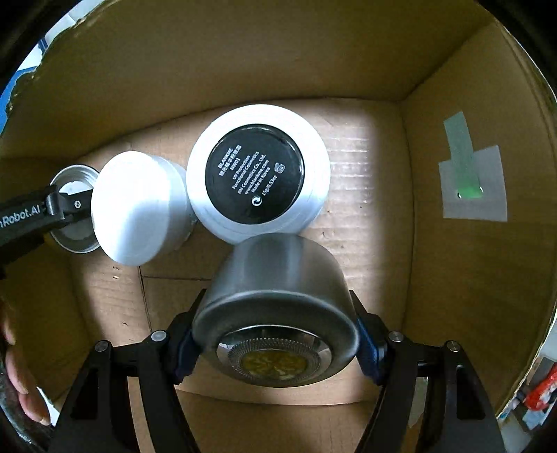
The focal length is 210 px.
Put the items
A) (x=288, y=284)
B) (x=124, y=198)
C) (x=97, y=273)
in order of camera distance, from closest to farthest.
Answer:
(x=288, y=284)
(x=124, y=198)
(x=97, y=273)

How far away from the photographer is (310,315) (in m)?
0.070

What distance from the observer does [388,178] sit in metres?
0.112

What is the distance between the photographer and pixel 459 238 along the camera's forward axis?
75mm

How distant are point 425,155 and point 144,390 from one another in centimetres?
16.4

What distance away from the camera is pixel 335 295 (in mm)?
77

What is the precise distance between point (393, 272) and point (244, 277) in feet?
0.315

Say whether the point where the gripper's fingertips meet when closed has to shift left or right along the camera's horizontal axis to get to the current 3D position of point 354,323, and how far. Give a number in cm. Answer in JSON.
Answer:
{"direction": "right", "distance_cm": 2.9}

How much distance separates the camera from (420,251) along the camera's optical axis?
0.110 meters

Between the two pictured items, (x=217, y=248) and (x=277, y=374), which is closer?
(x=277, y=374)

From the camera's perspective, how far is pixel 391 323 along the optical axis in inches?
5.02

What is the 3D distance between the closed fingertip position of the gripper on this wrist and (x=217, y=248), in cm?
4.8

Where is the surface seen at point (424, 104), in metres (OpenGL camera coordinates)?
(0.083, 0.074, -0.081)

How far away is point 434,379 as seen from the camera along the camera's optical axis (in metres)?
0.051

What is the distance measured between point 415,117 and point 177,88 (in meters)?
0.134

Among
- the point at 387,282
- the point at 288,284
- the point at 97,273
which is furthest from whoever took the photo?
the point at 97,273

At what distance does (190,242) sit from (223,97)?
0.093 meters

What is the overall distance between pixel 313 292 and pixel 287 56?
0.314ft

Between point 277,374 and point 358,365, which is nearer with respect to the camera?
point 277,374

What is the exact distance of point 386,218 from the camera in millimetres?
116

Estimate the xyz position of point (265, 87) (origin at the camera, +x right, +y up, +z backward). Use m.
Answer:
(-0.006, 0.080, -0.095)

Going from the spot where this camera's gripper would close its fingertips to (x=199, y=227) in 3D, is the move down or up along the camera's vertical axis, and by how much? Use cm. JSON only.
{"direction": "up", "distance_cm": 4.2}

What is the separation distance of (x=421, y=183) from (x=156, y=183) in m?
0.145

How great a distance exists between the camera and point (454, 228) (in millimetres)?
78

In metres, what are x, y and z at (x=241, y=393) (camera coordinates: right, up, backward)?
(-0.031, -0.136, -0.149)

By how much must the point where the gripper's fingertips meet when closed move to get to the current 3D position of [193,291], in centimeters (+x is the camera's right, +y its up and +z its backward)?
(-6.0, -0.2, -1.0)

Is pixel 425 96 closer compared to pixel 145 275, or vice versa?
pixel 425 96
